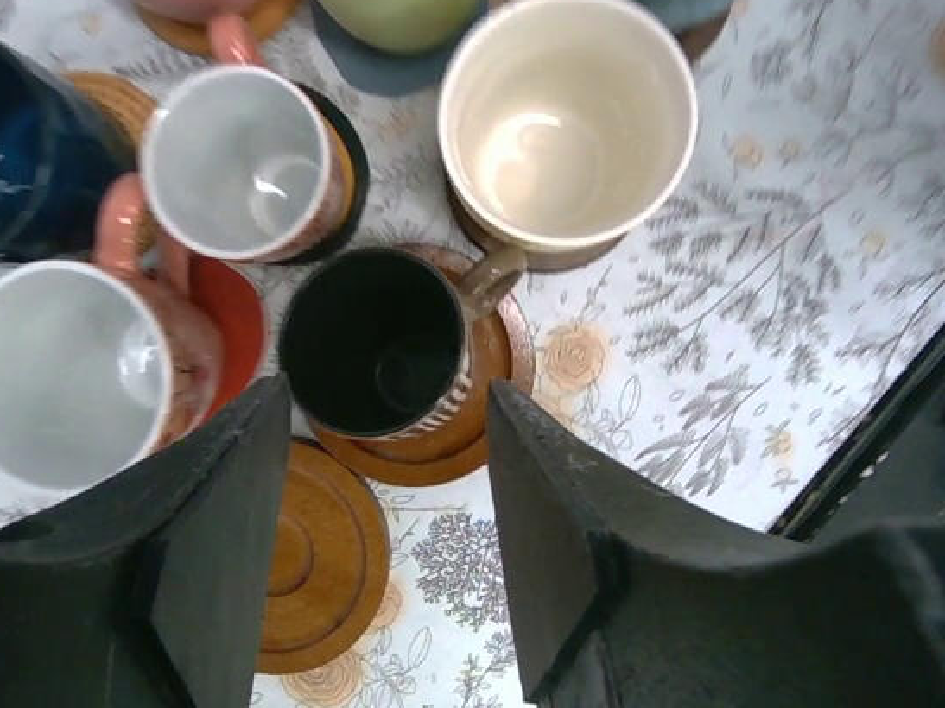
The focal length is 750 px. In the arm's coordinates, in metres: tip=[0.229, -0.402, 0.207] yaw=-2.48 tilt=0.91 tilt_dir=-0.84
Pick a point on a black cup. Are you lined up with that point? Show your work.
Black cup: pixel (379, 315)
Going straight down, the gripper lands at: (426, 358)
Offset right in the image ≈ -0.019 m
Offset up in the image ≈ 0.020 m
Image right, in the arm's axes = (cos(yaw), sin(yaw)) = (cos(-2.48), sin(-2.48)) = (-0.789, -0.614)
Image up, in the arm's axes = (-sin(yaw), cos(yaw)) = (0.614, -0.789)
Move = offset right * image right + offset up * image up = -0.019 * (-0.789, -0.614) + 0.020 * (0.614, -0.789) = (0.027, -0.004) m
Target = tip + move = (0.229, -0.402) + (0.027, -0.004) = (0.256, -0.406) m
Length of the move = sqrt(0.027^2 + (-0.004)^2) = 0.027 m
Lined up (within 0.02 m)? 0.027 >= 0.02, so no
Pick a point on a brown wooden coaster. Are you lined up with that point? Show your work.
Brown wooden coaster: pixel (334, 548)
Going straight down, the gripper lands at: (426, 358)
Offset right in the image ≈ -0.042 m
Offset up in the image ≈ -0.088 m
Image right, in the arm's axes = (cos(yaw), sin(yaw)) = (cos(-2.48), sin(-2.48)) = (-0.789, -0.614)
Image up, in the arm's axes = (-sin(yaw), cos(yaw)) = (0.614, -0.789)
Move = offset right * image right + offset up * image up = -0.042 * (-0.789, -0.614) + (-0.088) * (0.614, -0.789) = (-0.021, 0.095) m
Target = tip + move = (0.229, -0.402) + (-0.021, 0.095) = (0.208, -0.307) m
Length of the move = sqrt((-0.021)^2 + 0.095^2) = 0.097 m
Lined up (within 0.02 m)? 0.097 >= 0.02, so no
